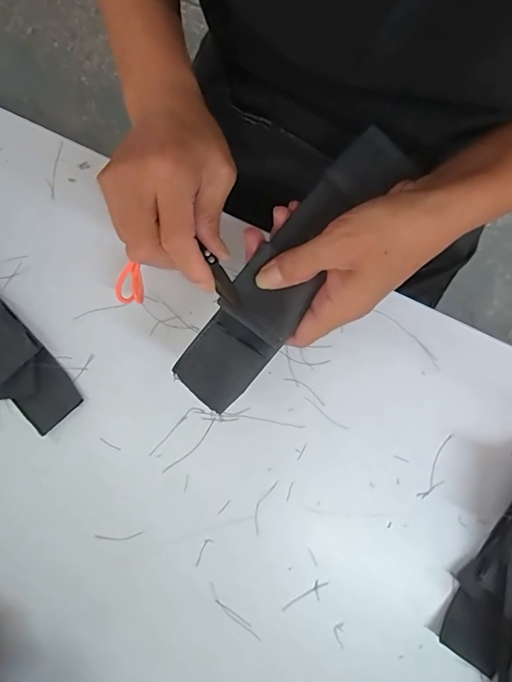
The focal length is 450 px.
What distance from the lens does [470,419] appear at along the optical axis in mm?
365

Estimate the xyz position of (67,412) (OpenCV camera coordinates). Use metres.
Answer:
(-0.149, 0.055, 0.346)

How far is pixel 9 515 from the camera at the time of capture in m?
0.338

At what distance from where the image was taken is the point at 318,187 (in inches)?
10.58

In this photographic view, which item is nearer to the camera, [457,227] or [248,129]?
[457,227]

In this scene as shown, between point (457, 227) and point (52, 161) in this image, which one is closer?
point (457, 227)

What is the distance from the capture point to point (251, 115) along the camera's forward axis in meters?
0.333

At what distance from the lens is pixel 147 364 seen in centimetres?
35.6

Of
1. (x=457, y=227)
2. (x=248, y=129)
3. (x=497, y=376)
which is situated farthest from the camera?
(x=497, y=376)

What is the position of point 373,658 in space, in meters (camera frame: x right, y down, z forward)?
(0.083, 0.226, 0.343)

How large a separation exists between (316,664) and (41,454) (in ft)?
0.828

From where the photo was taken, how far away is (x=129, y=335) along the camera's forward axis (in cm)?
35.7

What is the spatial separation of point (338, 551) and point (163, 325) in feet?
0.713

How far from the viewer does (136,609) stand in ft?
1.116

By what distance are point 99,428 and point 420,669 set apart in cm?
29.1

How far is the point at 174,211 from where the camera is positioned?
22.7 cm

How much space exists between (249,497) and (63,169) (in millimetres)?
313

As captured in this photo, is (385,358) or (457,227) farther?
(385,358)

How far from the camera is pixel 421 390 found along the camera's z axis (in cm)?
36.7

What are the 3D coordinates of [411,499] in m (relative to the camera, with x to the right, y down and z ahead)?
(0.117, 0.119, 0.356)

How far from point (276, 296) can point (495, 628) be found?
0.272 m

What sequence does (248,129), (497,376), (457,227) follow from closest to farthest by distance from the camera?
1. (457,227)
2. (248,129)
3. (497,376)

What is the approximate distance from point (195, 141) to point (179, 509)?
0.263 m
